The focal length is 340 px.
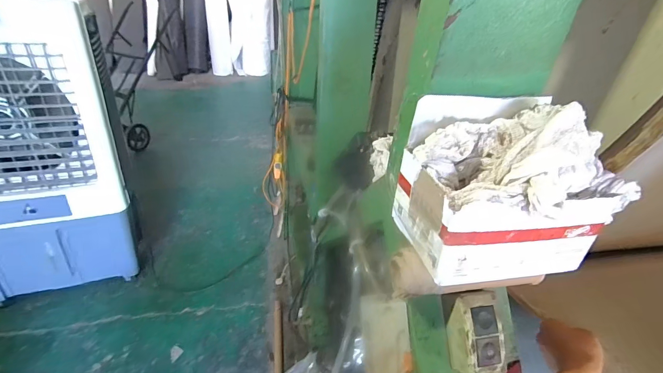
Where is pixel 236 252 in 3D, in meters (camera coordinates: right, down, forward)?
(-0.625, 0.432, 2.230)

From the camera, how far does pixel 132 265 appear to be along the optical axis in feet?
6.289

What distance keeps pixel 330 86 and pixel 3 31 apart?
1267mm

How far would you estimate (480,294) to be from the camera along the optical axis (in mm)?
333

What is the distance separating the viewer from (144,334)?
69.17 inches

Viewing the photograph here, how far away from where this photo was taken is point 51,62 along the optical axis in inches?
51.06

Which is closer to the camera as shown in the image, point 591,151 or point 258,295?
point 591,151

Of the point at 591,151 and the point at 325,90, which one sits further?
the point at 325,90

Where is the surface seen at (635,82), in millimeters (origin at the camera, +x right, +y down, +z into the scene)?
(281, -96, 317)

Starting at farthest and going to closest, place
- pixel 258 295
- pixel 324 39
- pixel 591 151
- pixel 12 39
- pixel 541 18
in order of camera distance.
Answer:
pixel 258 295
pixel 12 39
pixel 324 39
pixel 541 18
pixel 591 151

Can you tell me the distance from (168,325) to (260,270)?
2.068 feet

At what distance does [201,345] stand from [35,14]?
157.3 centimetres

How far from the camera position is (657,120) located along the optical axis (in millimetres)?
298

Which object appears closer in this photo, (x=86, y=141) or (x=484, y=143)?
(x=484, y=143)

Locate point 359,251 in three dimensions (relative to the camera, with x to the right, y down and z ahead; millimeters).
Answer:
(40, 91, 476)

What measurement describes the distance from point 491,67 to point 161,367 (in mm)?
1939

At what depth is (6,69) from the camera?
4.093 ft

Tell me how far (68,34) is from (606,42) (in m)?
1.645

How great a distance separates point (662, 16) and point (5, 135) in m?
1.912

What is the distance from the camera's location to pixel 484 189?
0.835 feet

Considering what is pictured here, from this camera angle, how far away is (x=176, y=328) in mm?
1804

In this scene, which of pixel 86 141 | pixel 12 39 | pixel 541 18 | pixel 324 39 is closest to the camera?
pixel 541 18

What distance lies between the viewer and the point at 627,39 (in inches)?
12.85
